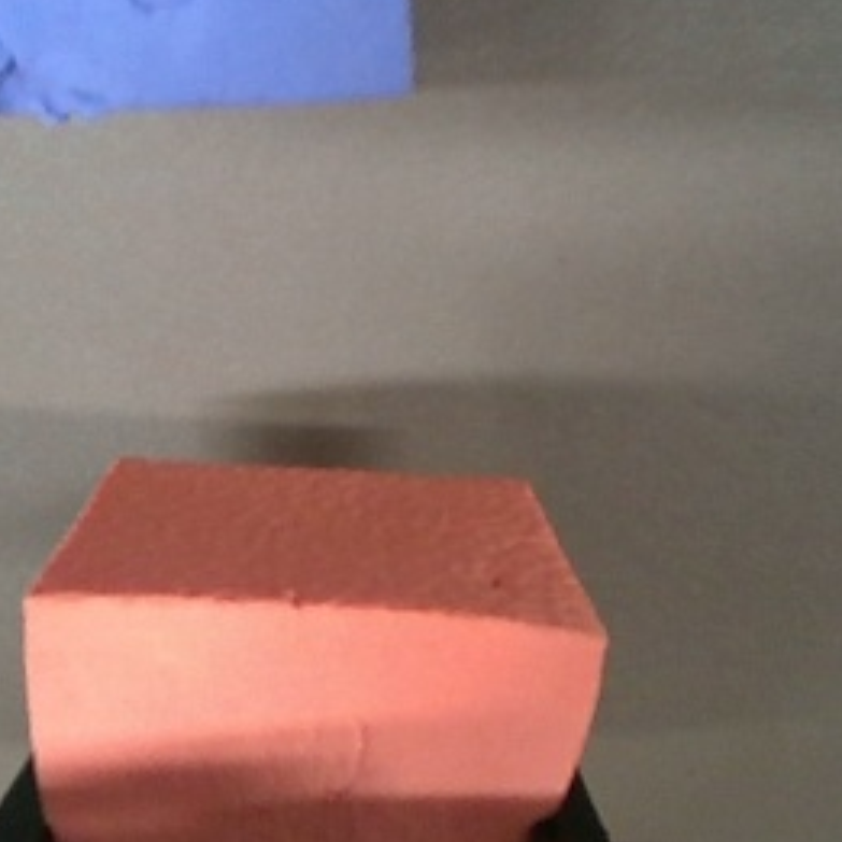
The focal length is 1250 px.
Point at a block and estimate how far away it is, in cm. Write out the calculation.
Position in the image: (317, 679)
Endpoints: (43, 787), (566, 787)
Span in pixels = 566 - 43 = 523 px
Real span ≈ 5.5 cm
Distance from the camera = focal length × real span / span in pixels = 1250 × 5.5 / 523 = 13.1 cm
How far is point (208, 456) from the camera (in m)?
0.218
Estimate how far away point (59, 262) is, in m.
0.208
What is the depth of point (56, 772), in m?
0.132
